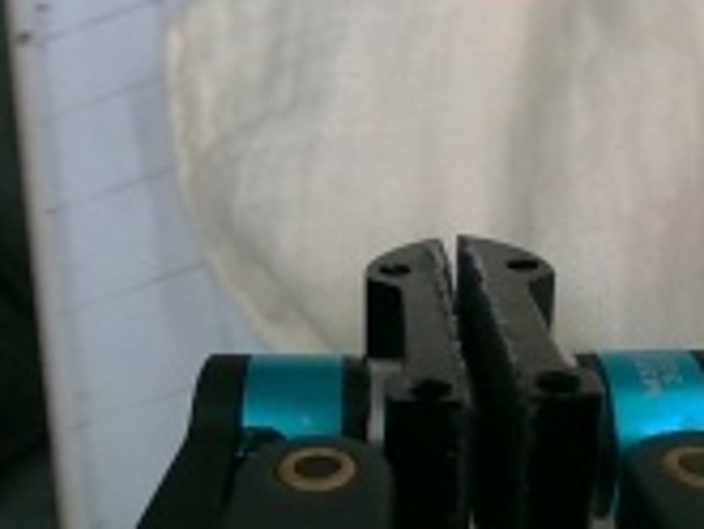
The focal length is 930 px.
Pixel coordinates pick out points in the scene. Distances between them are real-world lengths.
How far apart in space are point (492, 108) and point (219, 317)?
53 millimetres

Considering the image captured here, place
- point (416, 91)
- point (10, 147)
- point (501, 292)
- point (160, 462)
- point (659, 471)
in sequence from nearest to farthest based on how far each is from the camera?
point (659, 471)
point (501, 292)
point (160, 462)
point (416, 91)
point (10, 147)

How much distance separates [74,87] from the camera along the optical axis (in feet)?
0.545

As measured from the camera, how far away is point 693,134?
5.33 inches

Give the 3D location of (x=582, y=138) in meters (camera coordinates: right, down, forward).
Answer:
(0.034, -0.019, 0.139)

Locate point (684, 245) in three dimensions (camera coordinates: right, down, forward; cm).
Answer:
(4.6, -0.3, 12.7)

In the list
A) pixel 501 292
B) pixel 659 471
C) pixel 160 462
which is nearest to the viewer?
pixel 659 471

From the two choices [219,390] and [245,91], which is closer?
[219,390]

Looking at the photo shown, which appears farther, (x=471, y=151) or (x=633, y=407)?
(x=471, y=151)

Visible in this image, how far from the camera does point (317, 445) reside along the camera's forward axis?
0.072m

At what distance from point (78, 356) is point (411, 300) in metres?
0.066

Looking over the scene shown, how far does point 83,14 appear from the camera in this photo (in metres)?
0.175

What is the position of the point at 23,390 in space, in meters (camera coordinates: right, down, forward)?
(-0.093, 0.036, 0.262)

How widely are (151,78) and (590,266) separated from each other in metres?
0.083

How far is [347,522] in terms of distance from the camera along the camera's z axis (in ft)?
0.208

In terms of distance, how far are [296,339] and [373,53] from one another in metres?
0.057

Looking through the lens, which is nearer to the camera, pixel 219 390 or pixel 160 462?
pixel 219 390

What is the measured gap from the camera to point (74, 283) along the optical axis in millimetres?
145

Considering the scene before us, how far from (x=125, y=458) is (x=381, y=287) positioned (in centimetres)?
5.4

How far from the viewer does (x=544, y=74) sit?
5.74 inches

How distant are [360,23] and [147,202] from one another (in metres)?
0.047

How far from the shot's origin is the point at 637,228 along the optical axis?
0.426ft

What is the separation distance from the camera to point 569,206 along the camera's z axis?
0.133 m
